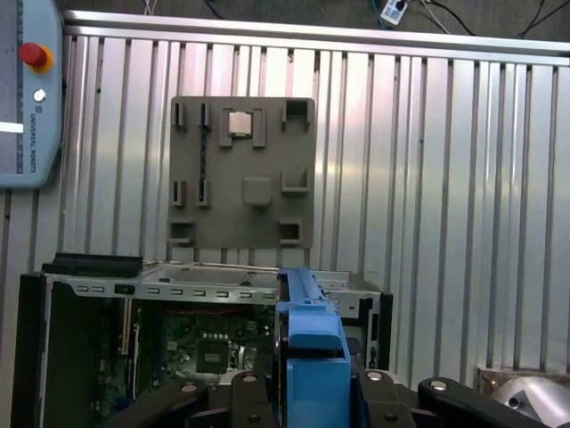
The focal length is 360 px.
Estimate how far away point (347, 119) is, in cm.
52.2
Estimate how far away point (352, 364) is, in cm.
13.5
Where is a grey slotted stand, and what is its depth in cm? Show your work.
Position in the image: (242, 152)
Opposite edges: (240, 247), (243, 97)
Apparent span = √((243 − 240)² + (247 − 97)²) = 150 px
Real span ≈ 21.6 cm
Depth = focal length × real span ÷ apparent span = 360 × 21.6 ÷ 150 = 51.8 cm
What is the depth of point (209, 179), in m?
0.506
